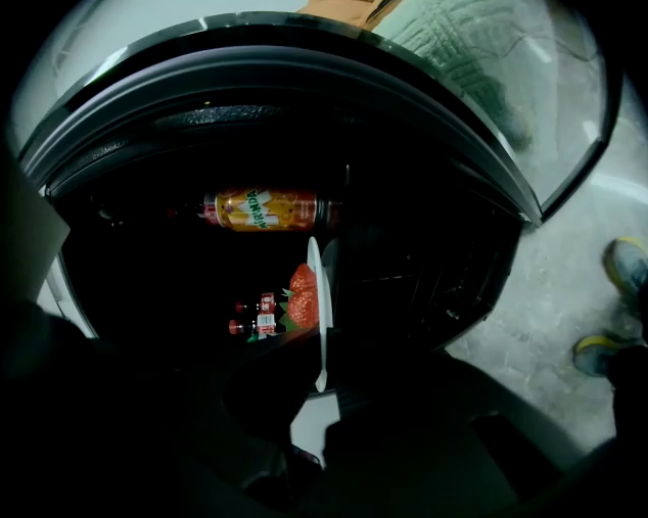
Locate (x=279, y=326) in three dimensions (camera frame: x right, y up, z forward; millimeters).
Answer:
(-79, -121, 258)

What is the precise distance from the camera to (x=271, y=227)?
164mm

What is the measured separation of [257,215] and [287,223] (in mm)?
34

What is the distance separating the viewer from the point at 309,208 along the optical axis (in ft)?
0.52

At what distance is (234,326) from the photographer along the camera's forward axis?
26.0 cm

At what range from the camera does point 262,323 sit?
25.9cm

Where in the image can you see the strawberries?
[302, 294]

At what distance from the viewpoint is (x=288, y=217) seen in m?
0.16

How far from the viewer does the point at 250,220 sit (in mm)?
151

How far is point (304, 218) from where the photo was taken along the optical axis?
16.4cm

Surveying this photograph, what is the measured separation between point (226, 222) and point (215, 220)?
0.249 ft

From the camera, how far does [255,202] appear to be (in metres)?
0.14

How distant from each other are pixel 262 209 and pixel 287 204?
27mm

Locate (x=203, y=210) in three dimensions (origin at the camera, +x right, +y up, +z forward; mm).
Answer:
(-173, 69, 185)
